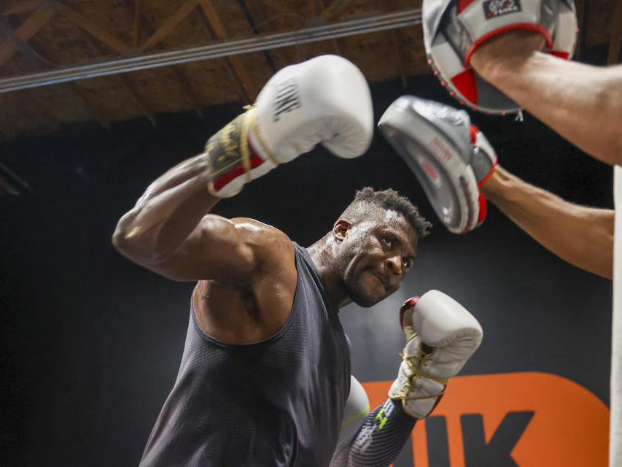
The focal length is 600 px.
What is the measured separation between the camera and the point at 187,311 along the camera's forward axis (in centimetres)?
422

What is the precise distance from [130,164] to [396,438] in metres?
3.34

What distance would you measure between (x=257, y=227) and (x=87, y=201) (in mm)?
3567

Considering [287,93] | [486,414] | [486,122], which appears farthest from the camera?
[486,122]

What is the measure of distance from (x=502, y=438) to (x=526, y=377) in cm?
39

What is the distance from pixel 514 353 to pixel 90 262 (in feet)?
10.4

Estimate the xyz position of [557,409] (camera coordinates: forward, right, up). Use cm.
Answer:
(343, 141, -101)

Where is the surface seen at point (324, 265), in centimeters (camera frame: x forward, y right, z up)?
(223, 5, -12)

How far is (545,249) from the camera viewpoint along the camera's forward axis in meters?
3.94

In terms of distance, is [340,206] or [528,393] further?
[340,206]

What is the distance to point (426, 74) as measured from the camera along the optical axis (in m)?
4.50

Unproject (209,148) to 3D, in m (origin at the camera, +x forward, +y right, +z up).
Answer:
(1.34, -0.23, 0.19)

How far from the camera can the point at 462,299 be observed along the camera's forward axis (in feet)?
12.6

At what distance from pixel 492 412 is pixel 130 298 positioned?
262 centimetres

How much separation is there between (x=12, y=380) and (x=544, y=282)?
3.85 metres

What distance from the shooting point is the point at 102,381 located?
4174 mm

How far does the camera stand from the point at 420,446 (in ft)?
11.4

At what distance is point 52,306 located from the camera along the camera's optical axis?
460cm

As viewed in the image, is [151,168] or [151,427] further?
[151,168]

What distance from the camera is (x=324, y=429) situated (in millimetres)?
1912

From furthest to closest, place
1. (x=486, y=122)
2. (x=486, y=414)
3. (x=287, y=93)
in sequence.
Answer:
(x=486, y=122) → (x=486, y=414) → (x=287, y=93)

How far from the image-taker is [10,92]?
15.4 feet

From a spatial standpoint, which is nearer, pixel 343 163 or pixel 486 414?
pixel 486 414
